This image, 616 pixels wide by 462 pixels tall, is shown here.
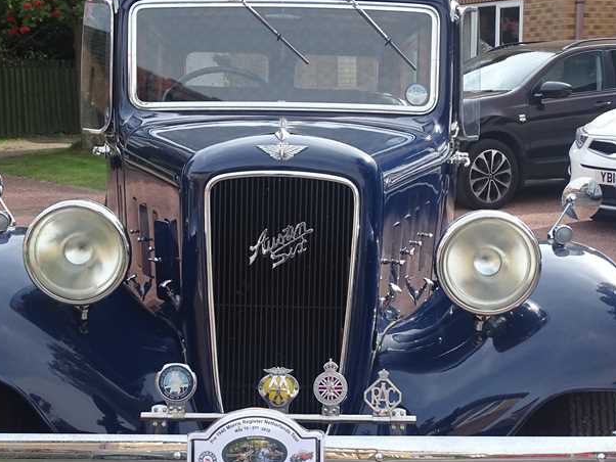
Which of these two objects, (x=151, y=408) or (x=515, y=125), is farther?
(x=515, y=125)

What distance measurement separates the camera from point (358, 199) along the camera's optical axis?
10.1 feet

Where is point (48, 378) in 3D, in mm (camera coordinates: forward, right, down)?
(3014, -758, 432)

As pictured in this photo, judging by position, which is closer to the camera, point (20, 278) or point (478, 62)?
point (20, 278)

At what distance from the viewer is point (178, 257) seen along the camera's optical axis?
3424 millimetres

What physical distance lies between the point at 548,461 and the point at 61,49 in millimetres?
22260

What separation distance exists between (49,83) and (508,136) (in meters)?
13.7

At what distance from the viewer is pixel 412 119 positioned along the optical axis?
161 inches

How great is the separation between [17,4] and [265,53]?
36.6ft

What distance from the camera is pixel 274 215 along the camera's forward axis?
3069 mm

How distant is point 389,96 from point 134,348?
158 centimetres

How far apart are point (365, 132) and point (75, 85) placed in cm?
1955

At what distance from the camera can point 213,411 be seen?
310 cm

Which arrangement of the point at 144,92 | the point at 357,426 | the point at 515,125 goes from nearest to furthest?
the point at 357,426
the point at 144,92
the point at 515,125

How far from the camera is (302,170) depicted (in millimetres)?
3054

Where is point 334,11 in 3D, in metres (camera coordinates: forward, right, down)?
(4.21, 0.10, -0.88)

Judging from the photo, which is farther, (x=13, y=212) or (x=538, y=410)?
(x=13, y=212)

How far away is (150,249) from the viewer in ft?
12.1

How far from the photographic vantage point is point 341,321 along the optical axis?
10.2 ft

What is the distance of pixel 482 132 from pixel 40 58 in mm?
14754

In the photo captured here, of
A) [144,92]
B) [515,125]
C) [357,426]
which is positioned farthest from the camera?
[515,125]

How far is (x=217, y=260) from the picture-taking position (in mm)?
3092

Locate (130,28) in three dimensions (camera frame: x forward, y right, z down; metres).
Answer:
(4.19, -0.71, -0.81)
